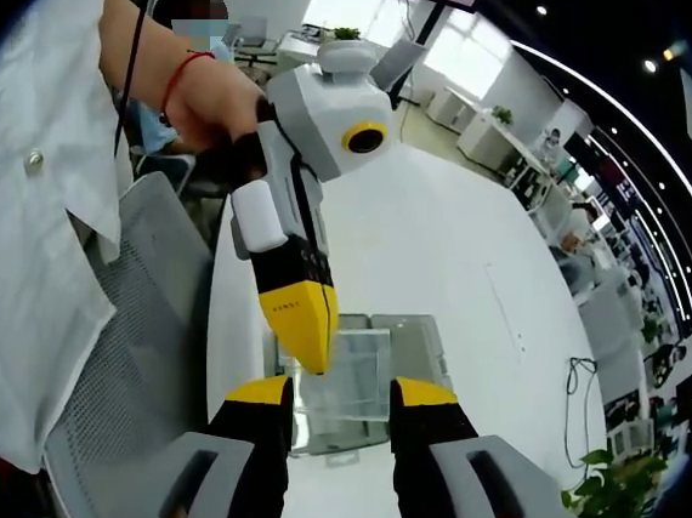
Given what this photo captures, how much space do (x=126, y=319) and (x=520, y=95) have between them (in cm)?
656.7

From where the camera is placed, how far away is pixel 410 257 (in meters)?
0.480

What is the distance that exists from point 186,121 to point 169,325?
0.712 ft

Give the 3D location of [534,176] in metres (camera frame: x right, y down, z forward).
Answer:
(3.035, -1.345, 3.156)

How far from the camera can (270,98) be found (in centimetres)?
12.4

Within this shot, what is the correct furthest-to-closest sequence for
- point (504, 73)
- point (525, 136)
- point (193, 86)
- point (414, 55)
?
1. point (525, 136)
2. point (504, 73)
3. point (414, 55)
4. point (193, 86)

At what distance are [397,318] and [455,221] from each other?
40.7 cm

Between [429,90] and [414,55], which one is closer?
[414,55]

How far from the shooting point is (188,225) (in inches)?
11.02

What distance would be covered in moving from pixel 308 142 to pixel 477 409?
0.445 meters

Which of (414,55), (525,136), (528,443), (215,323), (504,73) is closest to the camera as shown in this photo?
(215,323)

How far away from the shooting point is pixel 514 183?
123.64 inches

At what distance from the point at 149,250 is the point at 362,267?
12.34 inches

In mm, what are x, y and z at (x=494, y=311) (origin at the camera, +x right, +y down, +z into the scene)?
(327, 113, 489)

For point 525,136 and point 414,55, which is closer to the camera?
point 414,55

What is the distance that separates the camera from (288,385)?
0.322 feet

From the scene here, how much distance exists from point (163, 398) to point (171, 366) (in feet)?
0.133

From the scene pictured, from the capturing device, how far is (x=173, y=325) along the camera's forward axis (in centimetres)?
23.8

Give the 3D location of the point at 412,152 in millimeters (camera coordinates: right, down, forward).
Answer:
(227, -366, 806)

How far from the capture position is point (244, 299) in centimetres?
31.8

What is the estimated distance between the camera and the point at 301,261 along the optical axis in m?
0.109

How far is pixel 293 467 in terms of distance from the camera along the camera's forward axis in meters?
0.214

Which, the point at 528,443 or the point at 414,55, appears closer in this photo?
the point at 528,443
